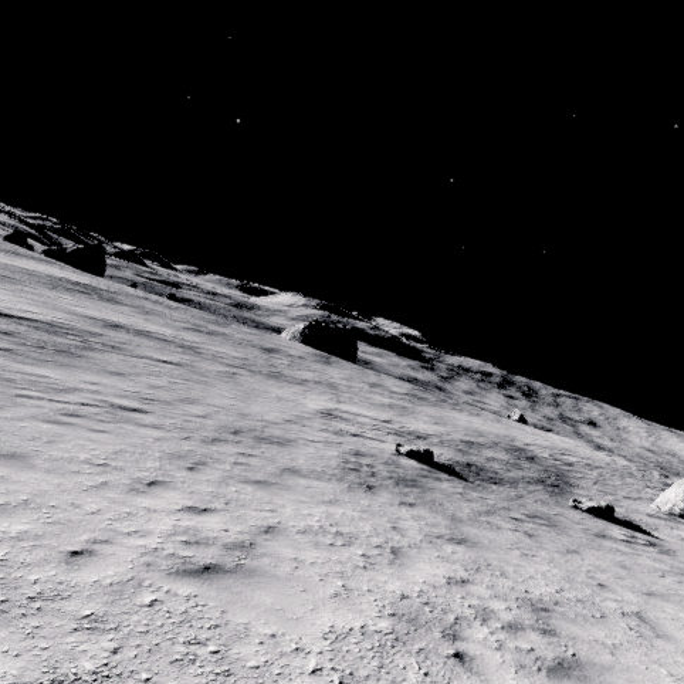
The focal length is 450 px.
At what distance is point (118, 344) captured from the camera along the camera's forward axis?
874 inches

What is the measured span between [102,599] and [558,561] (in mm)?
9345

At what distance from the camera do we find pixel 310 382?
106ft

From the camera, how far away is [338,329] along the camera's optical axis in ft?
262

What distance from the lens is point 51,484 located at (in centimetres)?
626

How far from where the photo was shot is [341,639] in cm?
448

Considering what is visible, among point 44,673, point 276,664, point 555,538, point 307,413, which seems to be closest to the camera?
point 44,673

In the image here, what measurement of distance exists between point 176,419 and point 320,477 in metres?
4.37

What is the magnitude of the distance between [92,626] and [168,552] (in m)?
1.64

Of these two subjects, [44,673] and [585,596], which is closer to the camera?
[44,673]

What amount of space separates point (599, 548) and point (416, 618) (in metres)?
9.39

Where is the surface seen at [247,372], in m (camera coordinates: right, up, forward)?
(-5.71, -1.89, 27.10)

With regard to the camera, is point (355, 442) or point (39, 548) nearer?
point (39, 548)

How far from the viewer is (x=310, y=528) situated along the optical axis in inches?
295

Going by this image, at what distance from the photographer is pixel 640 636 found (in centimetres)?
679

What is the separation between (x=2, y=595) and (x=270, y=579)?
104 inches

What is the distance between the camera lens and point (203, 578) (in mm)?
4925

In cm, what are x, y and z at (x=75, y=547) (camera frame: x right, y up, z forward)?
(-288, -223, 484)

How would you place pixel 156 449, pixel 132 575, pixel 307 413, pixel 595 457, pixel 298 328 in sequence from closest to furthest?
1. pixel 132 575
2. pixel 156 449
3. pixel 307 413
4. pixel 595 457
5. pixel 298 328

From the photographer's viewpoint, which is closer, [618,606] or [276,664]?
[276,664]

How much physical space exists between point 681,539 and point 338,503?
50.9ft

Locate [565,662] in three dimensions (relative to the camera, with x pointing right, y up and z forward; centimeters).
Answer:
(254, -367, 533)

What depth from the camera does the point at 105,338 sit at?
22.6m
